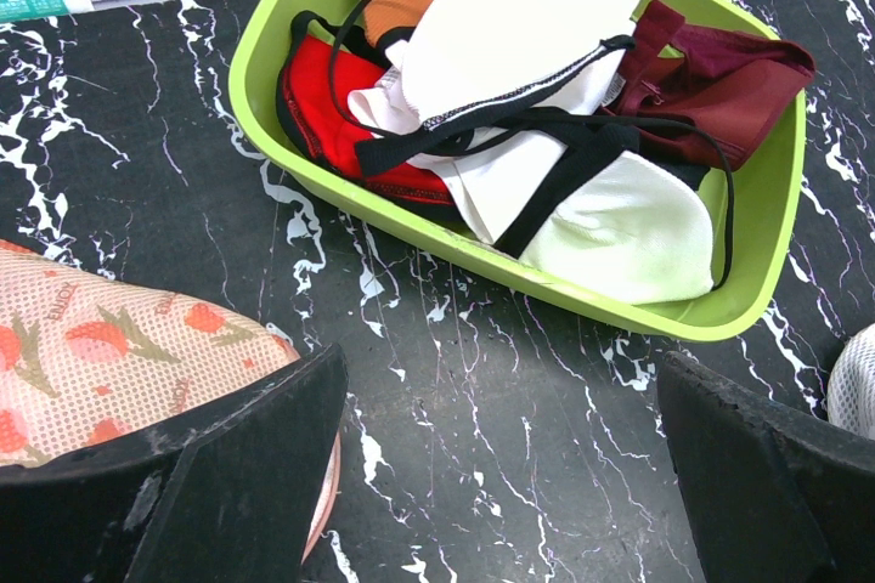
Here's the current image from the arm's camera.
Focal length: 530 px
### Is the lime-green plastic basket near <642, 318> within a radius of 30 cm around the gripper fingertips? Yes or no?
Yes

